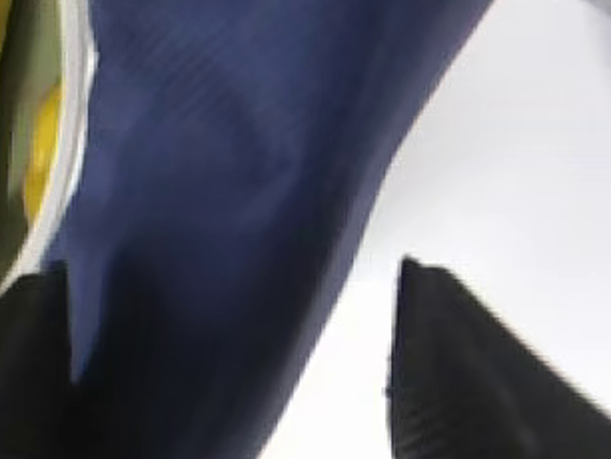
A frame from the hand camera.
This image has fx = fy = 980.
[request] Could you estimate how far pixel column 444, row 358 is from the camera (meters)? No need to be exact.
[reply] Its depth is about 0.10 meters.
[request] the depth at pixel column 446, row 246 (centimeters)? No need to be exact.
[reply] That's 27 centimeters.
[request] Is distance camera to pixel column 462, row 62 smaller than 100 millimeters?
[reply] No.
